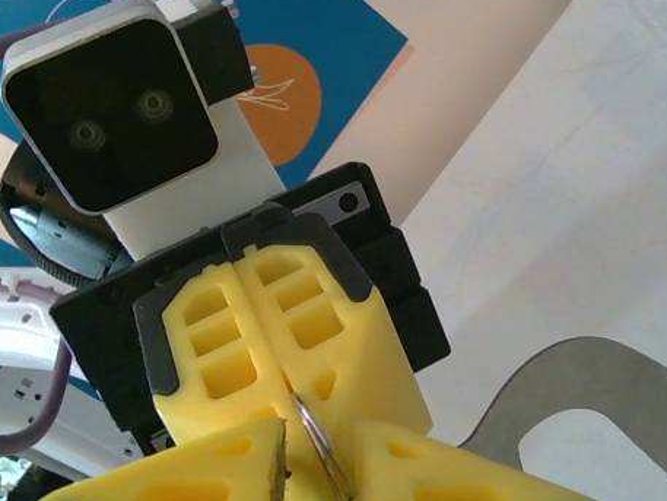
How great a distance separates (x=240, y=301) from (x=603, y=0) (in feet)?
2.37

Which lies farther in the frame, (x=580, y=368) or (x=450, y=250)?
(x=450, y=250)

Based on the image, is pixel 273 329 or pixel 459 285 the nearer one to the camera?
pixel 273 329

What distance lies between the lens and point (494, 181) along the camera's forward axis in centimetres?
66.1

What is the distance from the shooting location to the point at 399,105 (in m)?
0.80

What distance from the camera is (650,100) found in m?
0.52

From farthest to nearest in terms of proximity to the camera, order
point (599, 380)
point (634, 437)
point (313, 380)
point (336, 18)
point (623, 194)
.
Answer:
point (336, 18) > point (623, 194) > point (599, 380) > point (634, 437) > point (313, 380)

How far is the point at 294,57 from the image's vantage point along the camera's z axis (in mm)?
751

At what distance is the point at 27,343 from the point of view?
32.3 cm

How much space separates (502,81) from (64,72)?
78.8 centimetres

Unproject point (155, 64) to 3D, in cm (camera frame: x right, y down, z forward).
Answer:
(-4.3, -4.5, 13.6)

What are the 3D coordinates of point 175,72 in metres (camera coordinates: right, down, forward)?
(-0.039, -0.044, 0.138)

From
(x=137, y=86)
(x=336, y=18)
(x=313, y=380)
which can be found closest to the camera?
(x=313, y=380)

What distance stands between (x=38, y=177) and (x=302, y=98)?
0.59 m

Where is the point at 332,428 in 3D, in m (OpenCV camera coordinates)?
(0.000, 0.030, 0.098)

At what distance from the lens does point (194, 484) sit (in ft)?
0.23

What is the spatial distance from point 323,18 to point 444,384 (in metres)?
0.49

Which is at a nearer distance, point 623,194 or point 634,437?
point 634,437

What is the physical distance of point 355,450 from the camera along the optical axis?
89 millimetres

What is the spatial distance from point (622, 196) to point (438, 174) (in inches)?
14.90

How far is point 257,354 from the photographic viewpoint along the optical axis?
114 millimetres

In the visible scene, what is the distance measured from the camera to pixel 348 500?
9.3cm

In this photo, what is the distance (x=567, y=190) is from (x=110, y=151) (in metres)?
0.49
